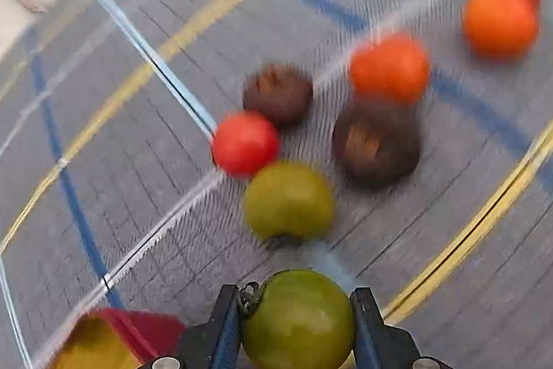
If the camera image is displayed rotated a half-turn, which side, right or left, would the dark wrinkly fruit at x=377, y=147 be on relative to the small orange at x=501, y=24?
right
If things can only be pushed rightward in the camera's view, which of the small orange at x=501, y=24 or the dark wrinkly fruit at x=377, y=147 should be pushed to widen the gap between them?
the small orange
